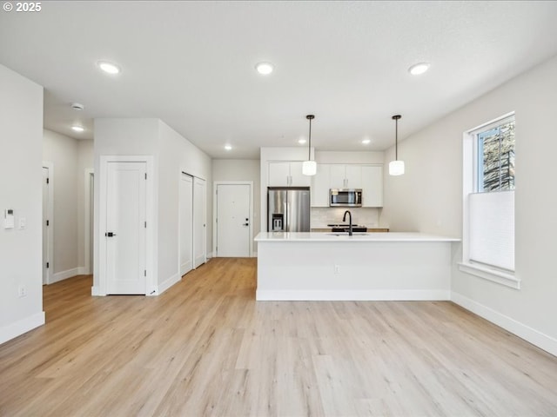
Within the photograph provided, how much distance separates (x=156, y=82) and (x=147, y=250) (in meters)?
2.32

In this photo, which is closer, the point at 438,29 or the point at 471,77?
the point at 438,29

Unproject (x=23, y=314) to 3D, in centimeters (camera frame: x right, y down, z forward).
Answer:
(-258, 108, 267)

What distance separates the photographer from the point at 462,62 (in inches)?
94.0

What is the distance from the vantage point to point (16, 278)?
8.63 ft

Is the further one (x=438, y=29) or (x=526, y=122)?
(x=526, y=122)

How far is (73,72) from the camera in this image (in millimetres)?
2607

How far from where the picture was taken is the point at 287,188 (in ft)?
18.6

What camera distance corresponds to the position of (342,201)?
591cm

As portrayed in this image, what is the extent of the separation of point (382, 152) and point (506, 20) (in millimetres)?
4267

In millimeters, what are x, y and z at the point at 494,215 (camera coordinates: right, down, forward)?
(2449, 74, 3002)

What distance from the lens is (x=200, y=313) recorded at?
3.22m

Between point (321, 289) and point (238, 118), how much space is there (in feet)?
8.98

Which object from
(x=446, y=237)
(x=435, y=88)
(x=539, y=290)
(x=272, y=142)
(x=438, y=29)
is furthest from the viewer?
(x=272, y=142)

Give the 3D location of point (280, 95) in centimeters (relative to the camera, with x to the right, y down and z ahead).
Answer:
(3, -133, 312)

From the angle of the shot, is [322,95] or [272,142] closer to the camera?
[322,95]

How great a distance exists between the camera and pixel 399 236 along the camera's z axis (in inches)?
148

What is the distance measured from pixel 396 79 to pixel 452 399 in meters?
2.75

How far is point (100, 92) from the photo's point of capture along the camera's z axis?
304 centimetres

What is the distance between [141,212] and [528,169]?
4621 millimetres

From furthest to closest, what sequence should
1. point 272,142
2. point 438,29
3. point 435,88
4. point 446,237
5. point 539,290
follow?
point 272,142 → point 446,237 → point 435,88 → point 539,290 → point 438,29

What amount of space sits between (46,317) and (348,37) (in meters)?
4.27

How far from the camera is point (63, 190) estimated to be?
4.80 m
